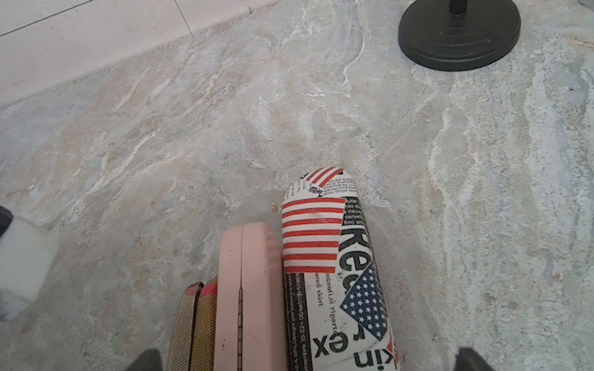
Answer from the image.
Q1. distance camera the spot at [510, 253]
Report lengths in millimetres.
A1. 259 mm.

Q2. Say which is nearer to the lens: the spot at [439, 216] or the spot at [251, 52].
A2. The spot at [439, 216].

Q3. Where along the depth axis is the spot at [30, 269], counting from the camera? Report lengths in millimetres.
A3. 169 mm.

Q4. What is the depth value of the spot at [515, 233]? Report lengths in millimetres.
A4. 265 mm.

